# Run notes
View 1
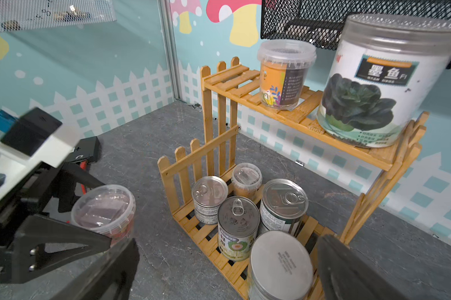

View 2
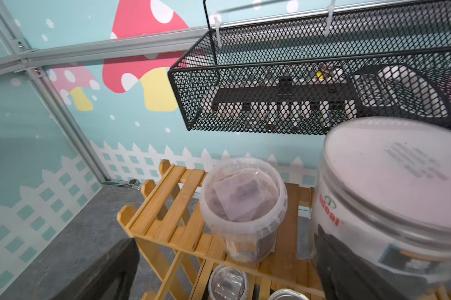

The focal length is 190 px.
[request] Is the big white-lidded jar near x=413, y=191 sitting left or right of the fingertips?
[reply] Right, as far as I can tell.
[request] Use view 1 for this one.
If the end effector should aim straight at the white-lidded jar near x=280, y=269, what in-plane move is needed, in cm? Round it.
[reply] About 7 centimeters to the right and 17 centimeters down.
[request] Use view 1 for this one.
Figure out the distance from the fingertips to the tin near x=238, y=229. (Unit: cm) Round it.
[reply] Distance is 24 centimeters.
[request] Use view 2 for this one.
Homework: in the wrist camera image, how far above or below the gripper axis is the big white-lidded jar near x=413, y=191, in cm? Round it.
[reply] Move 3 centimeters up.
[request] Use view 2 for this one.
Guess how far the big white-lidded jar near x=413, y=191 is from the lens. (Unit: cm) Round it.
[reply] Around 9 centimeters.
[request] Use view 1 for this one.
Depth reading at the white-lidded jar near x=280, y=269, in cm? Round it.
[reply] About 26 centimeters.
